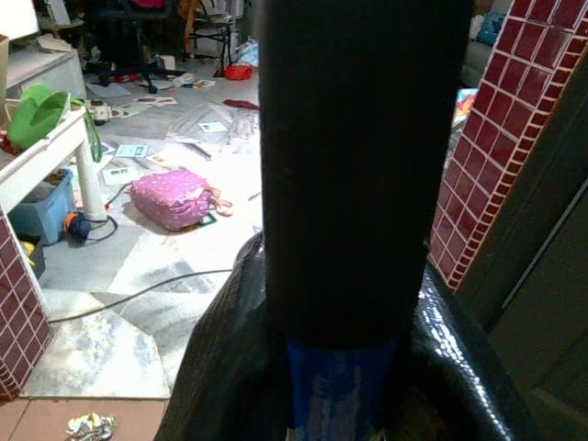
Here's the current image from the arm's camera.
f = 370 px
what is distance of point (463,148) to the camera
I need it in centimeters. 69 centimeters
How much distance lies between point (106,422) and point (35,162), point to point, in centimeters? 62 centimeters
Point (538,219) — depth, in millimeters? 610 millimeters
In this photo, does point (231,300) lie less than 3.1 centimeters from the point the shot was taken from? No
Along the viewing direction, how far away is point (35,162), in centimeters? 89 centimeters
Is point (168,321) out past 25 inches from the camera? Yes
